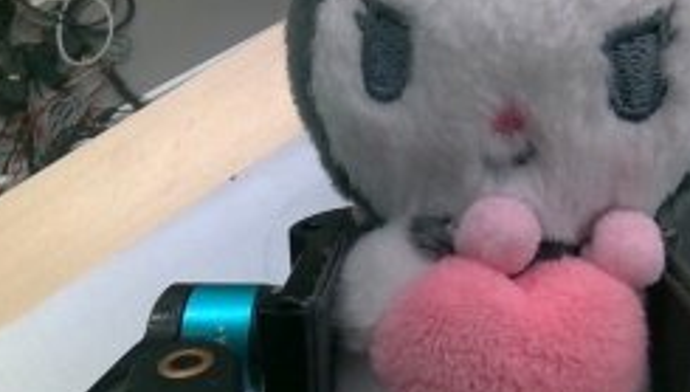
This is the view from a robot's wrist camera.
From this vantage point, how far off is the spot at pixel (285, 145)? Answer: 35 centimetres.
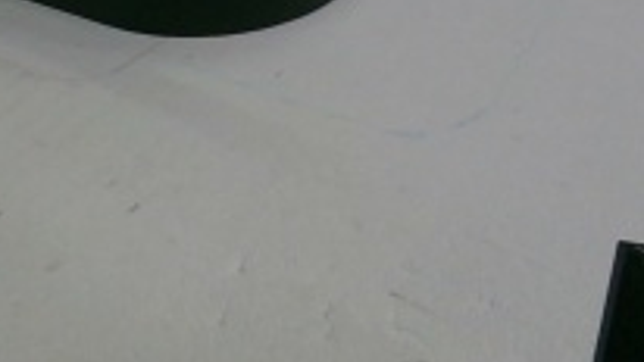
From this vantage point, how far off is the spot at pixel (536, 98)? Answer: 27 centimetres.
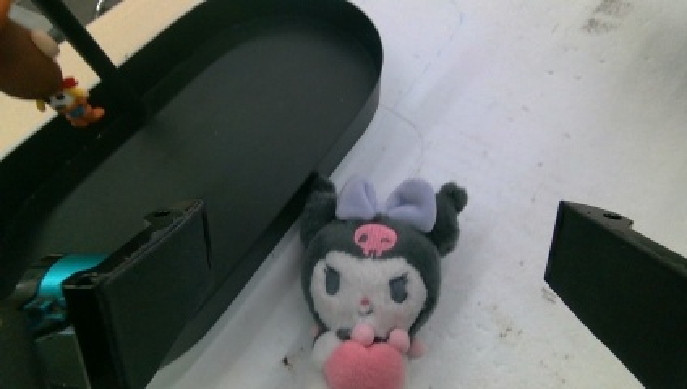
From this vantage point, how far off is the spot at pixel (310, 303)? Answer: 16 centimetres.
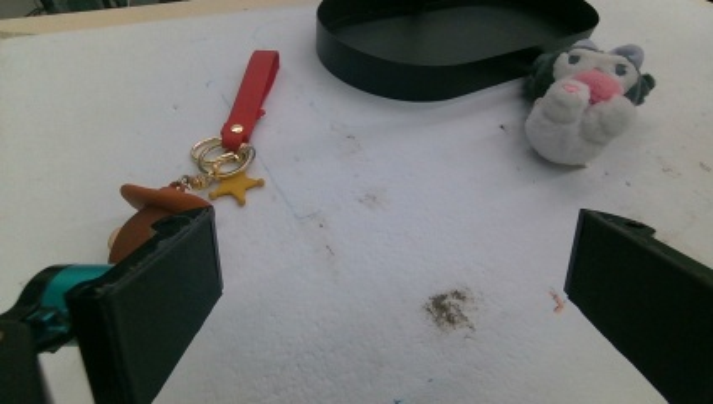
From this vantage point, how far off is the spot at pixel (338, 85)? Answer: 28 centimetres.
